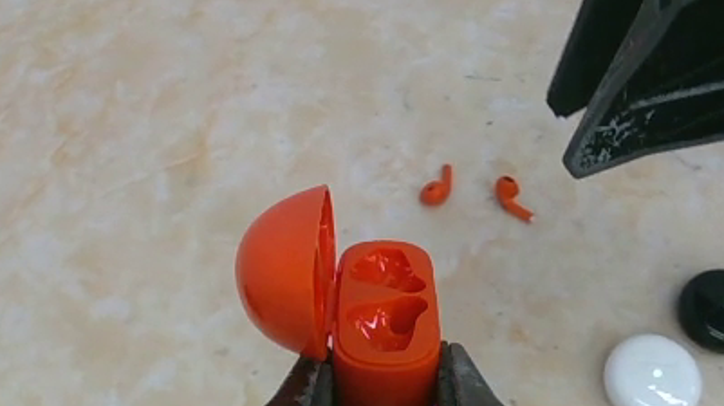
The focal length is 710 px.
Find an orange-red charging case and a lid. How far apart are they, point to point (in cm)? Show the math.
Orange-red charging case: at (371, 302), depth: about 13.4 cm
Lid: at (287, 257), depth: about 12.7 cm
Difference in the image plane: about 1.7 cm
Depth difference = 13.4 - 12.7 = 0.7 cm
Total distance = sqrt(difference in the image plane^2 + depth difference^2) = sqrt(1.7^2 + 0.7^2) = 1.8 cm
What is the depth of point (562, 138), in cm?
45.9
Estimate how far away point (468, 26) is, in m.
0.509
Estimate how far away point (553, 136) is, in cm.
46.0
